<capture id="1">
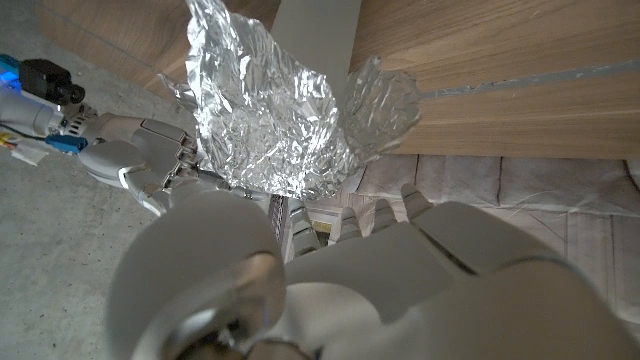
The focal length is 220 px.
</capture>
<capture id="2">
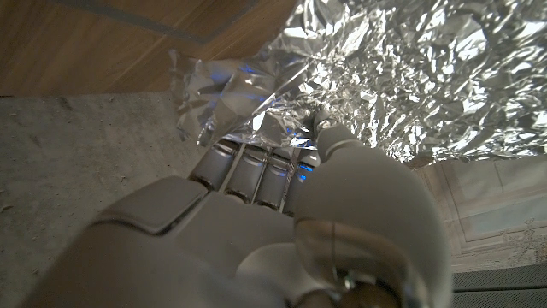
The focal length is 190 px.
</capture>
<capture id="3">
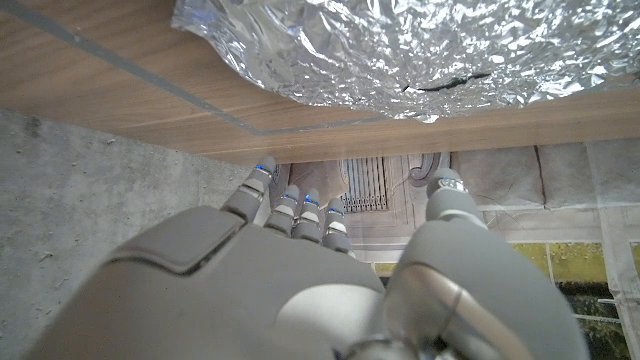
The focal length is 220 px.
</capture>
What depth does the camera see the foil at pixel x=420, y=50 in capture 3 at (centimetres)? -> 14.3 centimeters
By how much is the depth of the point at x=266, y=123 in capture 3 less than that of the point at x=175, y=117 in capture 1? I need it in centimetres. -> 48.8 centimeters
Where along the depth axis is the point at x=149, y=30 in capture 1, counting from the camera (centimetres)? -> 41.2 centimeters
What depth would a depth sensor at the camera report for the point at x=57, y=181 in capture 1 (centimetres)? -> 60.7 centimeters
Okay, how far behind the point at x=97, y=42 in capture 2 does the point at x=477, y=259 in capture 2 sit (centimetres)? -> 33.0 centimeters
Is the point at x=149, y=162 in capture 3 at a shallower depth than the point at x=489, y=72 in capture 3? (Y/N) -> N
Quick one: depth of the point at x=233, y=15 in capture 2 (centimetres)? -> 35.3 centimeters
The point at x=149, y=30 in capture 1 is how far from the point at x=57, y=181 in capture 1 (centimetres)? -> 50.9 centimeters
